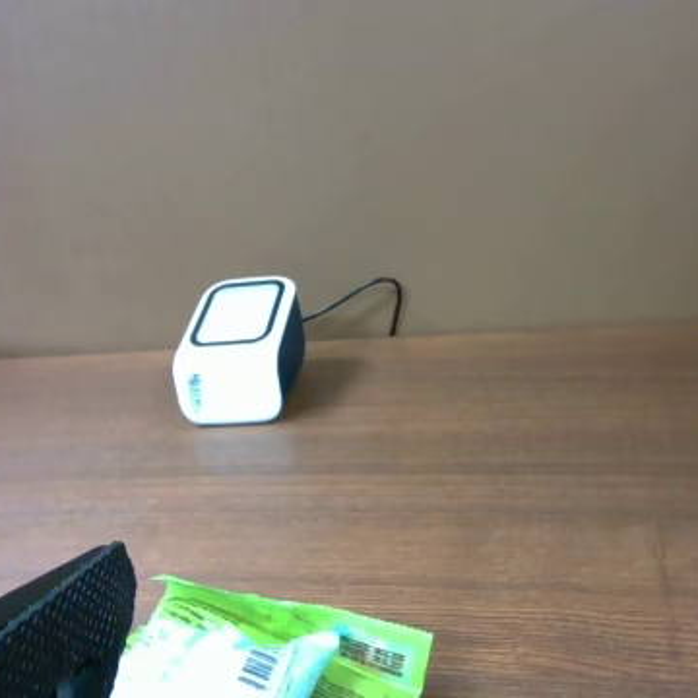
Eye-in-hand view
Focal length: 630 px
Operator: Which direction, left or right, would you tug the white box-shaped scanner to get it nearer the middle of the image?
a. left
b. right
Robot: b
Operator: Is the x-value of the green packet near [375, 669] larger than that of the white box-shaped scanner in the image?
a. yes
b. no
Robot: a
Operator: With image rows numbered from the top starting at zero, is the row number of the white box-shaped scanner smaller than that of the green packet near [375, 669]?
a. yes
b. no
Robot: a
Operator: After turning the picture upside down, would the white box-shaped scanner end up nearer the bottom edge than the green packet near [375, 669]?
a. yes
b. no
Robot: a
